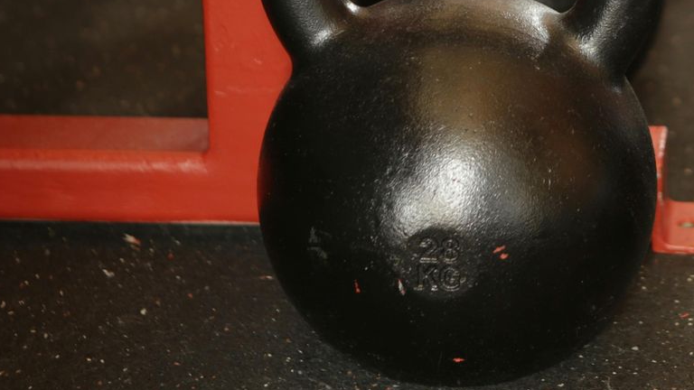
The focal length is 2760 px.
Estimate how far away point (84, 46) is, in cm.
174.2
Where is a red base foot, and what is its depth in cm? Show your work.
Location: (678, 214)
Edges: (651, 127), (690, 255)
Apparent size = √((690 − 651)² + (255 − 127)²) = 134 px
Real size ≈ 7.3 cm
Distance = focal length × real size / apparent size = 2760 × 7.3 / 134 = 150.4 cm
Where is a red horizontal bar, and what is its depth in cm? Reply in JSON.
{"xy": [109, 177], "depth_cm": 150.4}
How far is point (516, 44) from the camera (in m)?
1.319
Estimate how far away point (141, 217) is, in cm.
151.1
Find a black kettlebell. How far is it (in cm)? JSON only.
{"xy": [460, 105], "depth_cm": 128.9}
